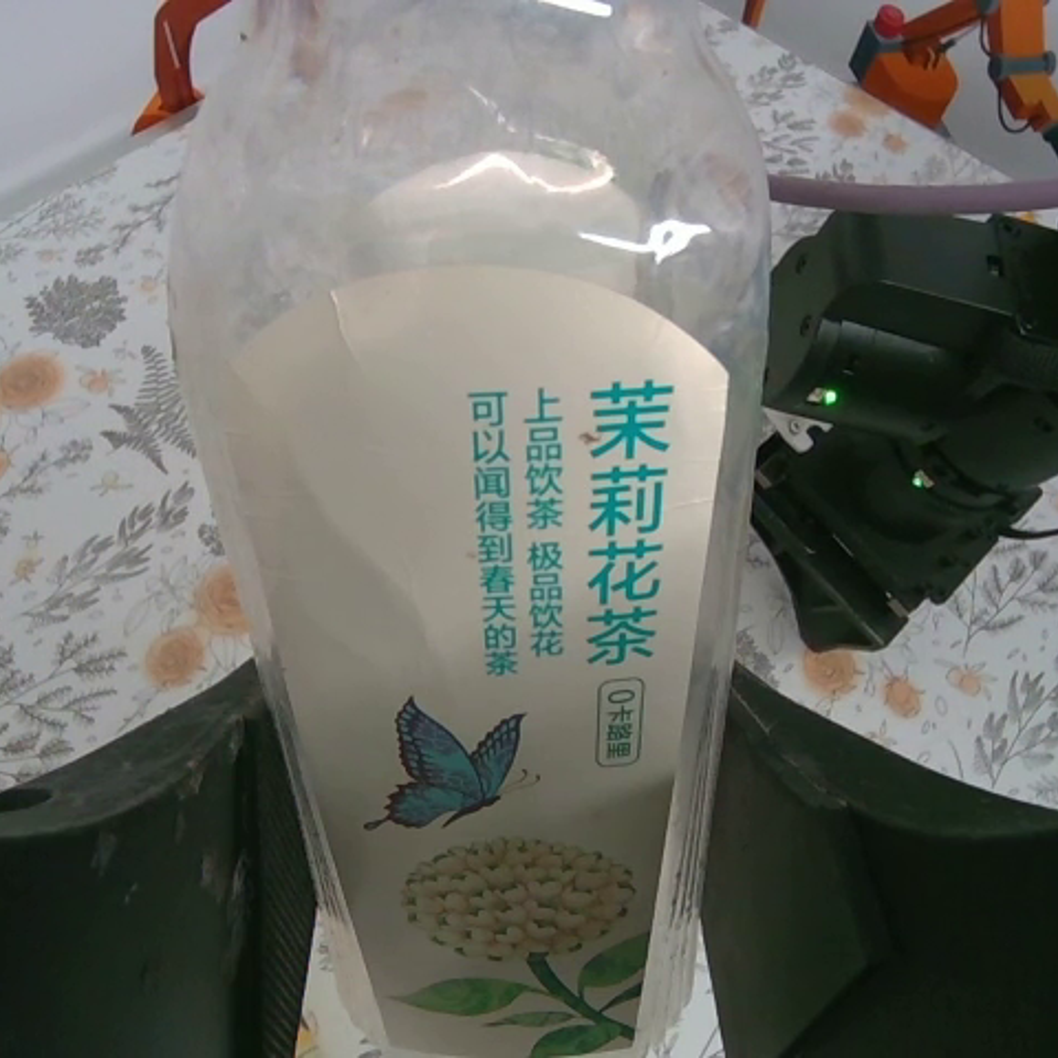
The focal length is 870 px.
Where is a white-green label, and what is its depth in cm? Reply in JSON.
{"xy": [477, 450], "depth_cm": 7.2}
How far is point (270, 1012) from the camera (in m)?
0.10
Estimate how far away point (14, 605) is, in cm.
43.8
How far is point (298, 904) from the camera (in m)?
0.11
